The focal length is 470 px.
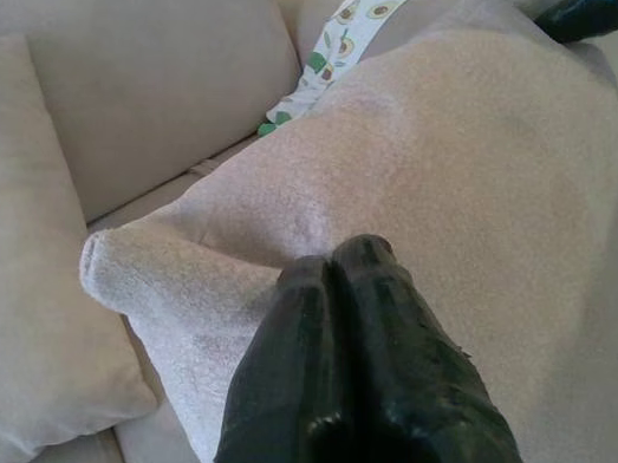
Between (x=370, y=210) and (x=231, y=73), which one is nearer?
(x=370, y=210)

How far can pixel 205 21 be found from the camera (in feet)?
2.671

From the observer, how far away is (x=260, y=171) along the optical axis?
119mm

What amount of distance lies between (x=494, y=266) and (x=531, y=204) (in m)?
0.030

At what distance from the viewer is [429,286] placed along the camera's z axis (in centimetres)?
11.5

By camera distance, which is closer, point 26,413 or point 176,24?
point 26,413

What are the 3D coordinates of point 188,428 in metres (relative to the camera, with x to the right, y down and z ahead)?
(-0.031, 0.051, 0.123)

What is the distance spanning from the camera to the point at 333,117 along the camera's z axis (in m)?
0.133

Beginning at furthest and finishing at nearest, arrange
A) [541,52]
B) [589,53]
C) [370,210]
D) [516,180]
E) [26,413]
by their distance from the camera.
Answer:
1. [26,413]
2. [589,53]
3. [541,52]
4. [516,180]
5. [370,210]

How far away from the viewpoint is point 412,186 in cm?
12.3

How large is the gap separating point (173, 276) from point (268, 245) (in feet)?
0.076

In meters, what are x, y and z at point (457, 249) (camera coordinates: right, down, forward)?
(0.037, 0.005, 0.122)

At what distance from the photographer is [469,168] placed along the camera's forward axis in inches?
5.34

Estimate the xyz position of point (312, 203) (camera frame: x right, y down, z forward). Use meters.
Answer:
(0.001, -0.006, 0.111)

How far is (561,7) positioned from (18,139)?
59.5 centimetres

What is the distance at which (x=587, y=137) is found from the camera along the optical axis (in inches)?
7.49

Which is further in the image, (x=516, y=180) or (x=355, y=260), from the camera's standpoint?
(x=516, y=180)

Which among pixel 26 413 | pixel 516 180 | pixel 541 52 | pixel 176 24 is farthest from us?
pixel 176 24

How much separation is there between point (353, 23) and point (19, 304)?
0.668 meters

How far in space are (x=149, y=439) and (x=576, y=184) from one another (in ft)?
1.670

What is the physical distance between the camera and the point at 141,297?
0.320ft

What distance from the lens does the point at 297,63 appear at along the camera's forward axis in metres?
0.905

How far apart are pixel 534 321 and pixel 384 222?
51 mm
